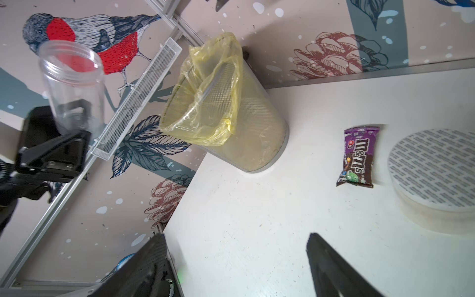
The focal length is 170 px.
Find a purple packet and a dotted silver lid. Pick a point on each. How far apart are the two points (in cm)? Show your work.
Purple packet: pixel (360, 136), depth ≈ 33.7 cm
Dotted silver lid: pixel (431, 161), depth ≈ 17.9 cm
Gap across the image ≈ 5.3 cm
Depth gap = 33.7 - 17.9 = 15.8 cm
Distance = √(gap across the image² + depth gap²) = √(5.3² + 15.8²) = 16.7 cm
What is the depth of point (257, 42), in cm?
56.5
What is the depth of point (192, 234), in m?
0.590
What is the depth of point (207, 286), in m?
0.447
